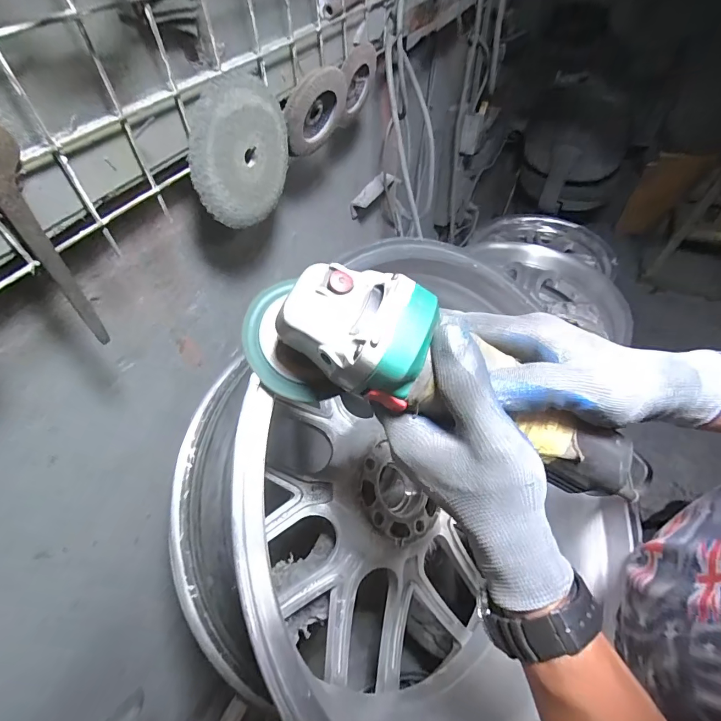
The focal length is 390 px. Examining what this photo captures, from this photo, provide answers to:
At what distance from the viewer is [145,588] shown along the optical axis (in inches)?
22.07

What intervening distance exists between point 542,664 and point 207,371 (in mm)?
463

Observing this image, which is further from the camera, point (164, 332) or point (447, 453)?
point (164, 332)

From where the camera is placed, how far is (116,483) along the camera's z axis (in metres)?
0.459

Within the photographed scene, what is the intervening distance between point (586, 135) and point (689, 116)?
312 mm

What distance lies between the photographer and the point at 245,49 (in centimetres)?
36.0

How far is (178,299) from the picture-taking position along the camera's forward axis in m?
0.441

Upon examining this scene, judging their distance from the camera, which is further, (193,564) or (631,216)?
(631,216)

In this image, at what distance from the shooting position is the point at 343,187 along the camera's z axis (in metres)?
0.661

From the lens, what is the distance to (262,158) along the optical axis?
391 millimetres

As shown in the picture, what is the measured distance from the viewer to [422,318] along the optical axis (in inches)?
9.01

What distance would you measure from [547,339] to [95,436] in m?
0.434

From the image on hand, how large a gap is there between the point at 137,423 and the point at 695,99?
1.822 metres

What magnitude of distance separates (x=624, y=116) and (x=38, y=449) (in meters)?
1.789

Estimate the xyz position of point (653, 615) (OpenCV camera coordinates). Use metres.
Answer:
(0.212, 0.185, 0.286)

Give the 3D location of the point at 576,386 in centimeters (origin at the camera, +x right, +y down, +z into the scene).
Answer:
(11.7, 1.4, 21.4)

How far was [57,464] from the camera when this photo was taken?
0.376 metres

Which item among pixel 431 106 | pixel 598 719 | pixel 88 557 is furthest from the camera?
pixel 431 106

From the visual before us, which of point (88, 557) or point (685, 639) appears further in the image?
point (88, 557)

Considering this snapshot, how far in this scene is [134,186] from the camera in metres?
0.312

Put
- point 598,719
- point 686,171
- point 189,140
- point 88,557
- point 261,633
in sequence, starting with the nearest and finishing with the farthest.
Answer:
point 598,719 → point 261,633 → point 189,140 → point 88,557 → point 686,171

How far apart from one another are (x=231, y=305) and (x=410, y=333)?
0.375m

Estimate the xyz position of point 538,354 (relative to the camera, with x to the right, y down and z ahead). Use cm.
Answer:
(11.4, -0.4, 25.1)
